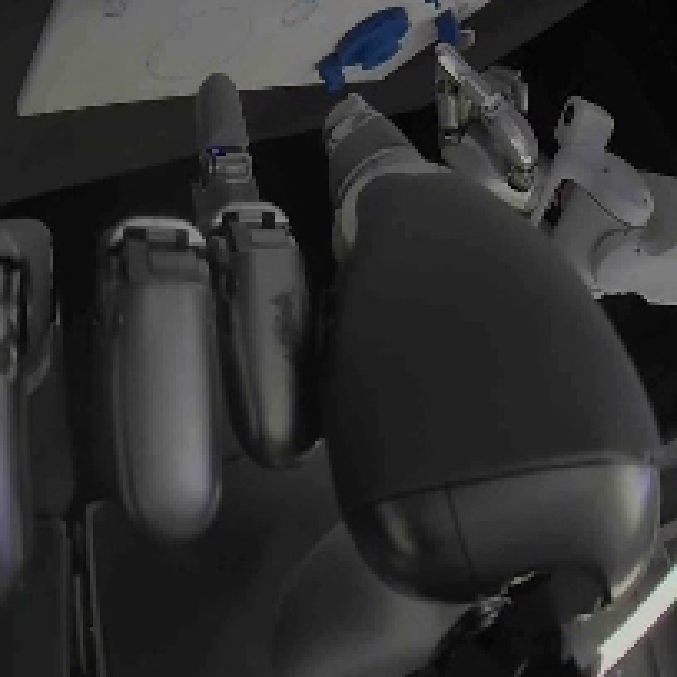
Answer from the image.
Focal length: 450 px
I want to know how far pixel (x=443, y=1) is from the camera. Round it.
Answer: 31 centimetres
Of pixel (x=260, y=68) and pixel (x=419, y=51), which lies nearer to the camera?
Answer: pixel (x=260, y=68)
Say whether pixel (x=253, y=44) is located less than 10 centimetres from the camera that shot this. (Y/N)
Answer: N
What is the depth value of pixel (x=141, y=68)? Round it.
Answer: 20 centimetres
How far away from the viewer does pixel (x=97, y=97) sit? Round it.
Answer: 20 centimetres
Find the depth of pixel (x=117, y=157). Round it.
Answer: 31 centimetres
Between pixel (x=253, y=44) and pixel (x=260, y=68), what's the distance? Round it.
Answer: 4 centimetres
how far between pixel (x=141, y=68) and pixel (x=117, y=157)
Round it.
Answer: 13 centimetres
